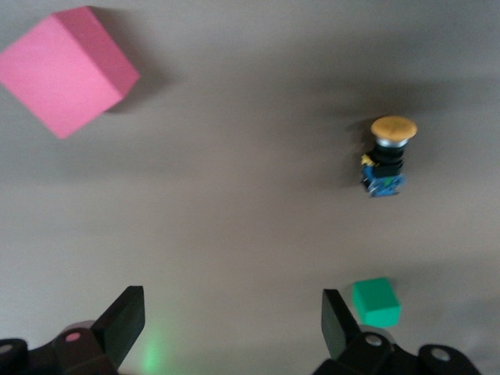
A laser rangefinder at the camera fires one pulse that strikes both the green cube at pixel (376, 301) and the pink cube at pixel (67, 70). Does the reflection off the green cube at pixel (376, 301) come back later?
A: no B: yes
B

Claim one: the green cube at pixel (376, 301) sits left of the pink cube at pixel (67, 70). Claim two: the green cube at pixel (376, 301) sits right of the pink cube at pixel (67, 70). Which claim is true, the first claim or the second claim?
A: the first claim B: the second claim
B

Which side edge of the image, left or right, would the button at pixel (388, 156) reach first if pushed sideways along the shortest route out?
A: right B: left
A

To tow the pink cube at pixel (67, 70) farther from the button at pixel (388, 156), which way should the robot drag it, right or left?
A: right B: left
B

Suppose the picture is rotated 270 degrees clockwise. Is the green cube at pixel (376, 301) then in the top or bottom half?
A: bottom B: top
B

